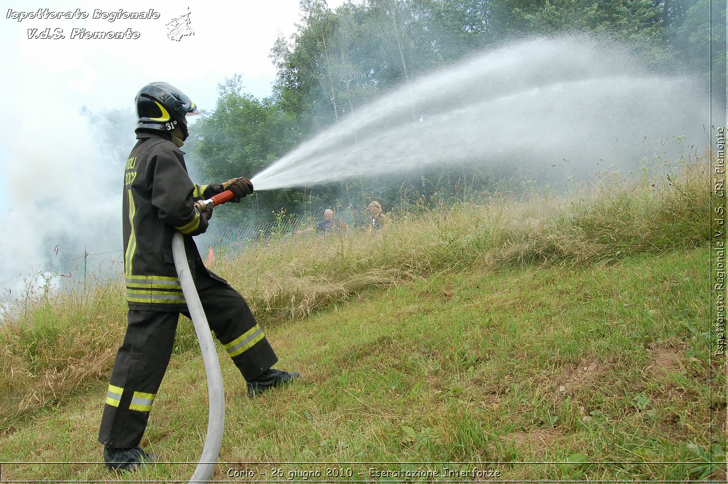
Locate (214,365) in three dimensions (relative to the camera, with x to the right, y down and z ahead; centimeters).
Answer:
(-83, 69, 261)

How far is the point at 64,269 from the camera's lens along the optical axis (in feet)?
28.7

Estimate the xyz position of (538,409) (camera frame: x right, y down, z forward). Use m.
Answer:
(0.91, 0.87, 2.44)

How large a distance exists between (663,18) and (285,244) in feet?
67.8

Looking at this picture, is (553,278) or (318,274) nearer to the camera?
(553,278)

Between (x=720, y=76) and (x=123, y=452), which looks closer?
(x=123, y=452)

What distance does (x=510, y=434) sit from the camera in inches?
91.4

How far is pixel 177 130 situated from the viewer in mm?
3398

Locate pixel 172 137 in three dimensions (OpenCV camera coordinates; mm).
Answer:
(-1387, -757, 3400)

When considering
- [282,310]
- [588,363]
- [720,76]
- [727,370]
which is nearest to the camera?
[727,370]

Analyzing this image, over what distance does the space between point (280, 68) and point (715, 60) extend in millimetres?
18823

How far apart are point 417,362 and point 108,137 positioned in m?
17.3

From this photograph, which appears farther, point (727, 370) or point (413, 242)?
point (413, 242)

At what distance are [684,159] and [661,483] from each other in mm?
4996

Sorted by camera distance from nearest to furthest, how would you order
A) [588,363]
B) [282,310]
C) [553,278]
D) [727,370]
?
[727,370]
[588,363]
[553,278]
[282,310]

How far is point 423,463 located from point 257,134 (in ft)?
74.0

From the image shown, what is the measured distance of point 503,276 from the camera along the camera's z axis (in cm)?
507

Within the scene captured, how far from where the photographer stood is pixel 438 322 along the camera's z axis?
3.97 metres

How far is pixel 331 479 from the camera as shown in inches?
87.0

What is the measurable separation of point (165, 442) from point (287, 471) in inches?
45.9

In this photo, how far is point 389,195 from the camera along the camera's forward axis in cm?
2073

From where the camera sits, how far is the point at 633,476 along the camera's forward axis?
1843 millimetres

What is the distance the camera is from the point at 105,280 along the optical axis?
614cm
